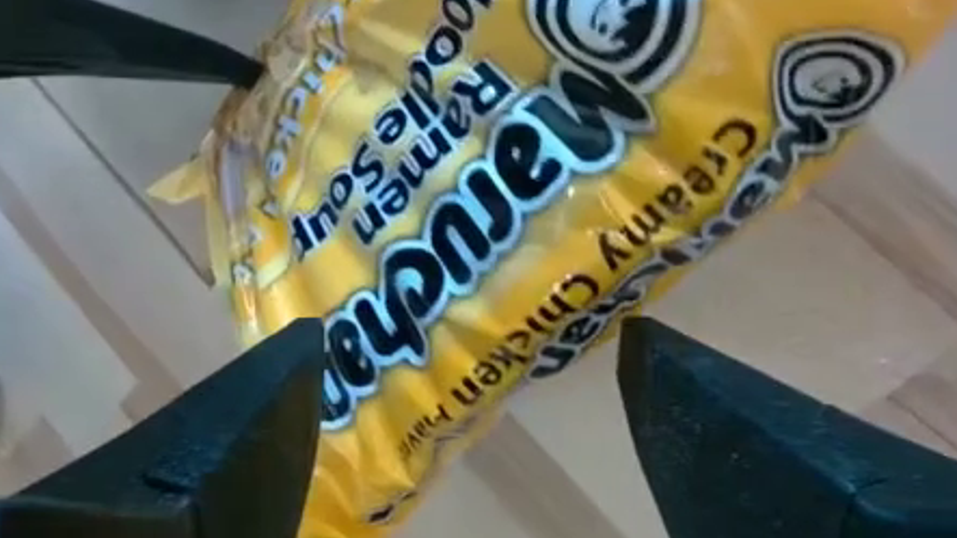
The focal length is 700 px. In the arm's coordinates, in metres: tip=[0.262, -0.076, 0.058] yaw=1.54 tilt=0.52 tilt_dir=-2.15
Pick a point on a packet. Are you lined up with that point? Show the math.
Packet: pixel (556, 132)
Going straight down, the gripper lands at: (490, 360)
Gap right in the image ~ 0.010 m
Gap up in the image ~ 0.034 m
Image right, in the arm's axes = (cos(yaw), sin(yaw)) = (cos(1.54), sin(1.54)) = (0.031, 1.000)
Image up, in the arm's axes = (-sin(yaw), cos(yaw)) = (-1.000, 0.031)
Move = gap right * image right + gap up * image up = 0.010 * (0.031, 1.000) + 0.034 * (-1.000, 0.031) = (-0.034, 0.011) m
Target = tip + move = (0.262, -0.076) + (-0.034, 0.011) = (0.228, -0.065) m
Length of the move = sqrt((-0.034)**2 + 0.011**2) = 0.036 m
Lined up (within 0.02 m)? 0.036 >= 0.02, so no
